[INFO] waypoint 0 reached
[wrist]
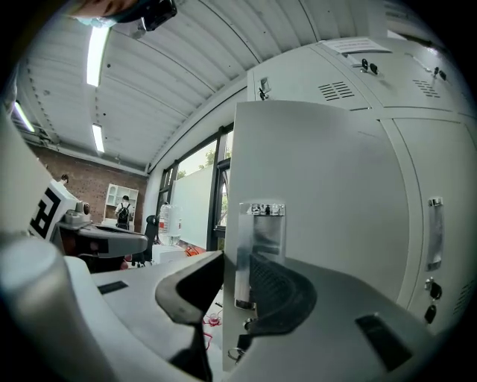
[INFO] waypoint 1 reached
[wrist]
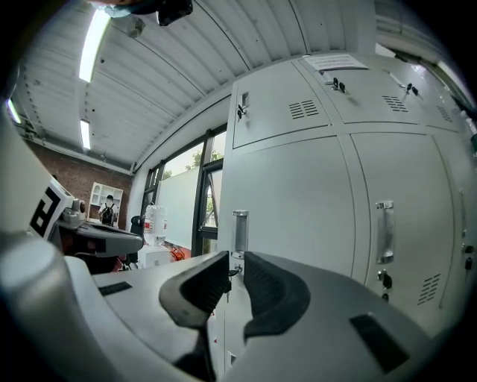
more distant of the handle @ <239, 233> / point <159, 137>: Point <159, 137>.
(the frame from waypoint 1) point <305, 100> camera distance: 22 centimeters.
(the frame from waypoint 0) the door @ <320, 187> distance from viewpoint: 10 centimeters.
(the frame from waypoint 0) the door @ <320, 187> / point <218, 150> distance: 155 centimeters.
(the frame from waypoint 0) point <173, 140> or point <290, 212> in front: Point <290, 212>.
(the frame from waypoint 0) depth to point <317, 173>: 10 centimeters.
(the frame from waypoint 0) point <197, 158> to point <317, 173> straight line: 222 centimeters.
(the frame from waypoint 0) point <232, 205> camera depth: 11 centimeters.
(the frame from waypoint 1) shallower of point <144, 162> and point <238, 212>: Point <238, 212>.
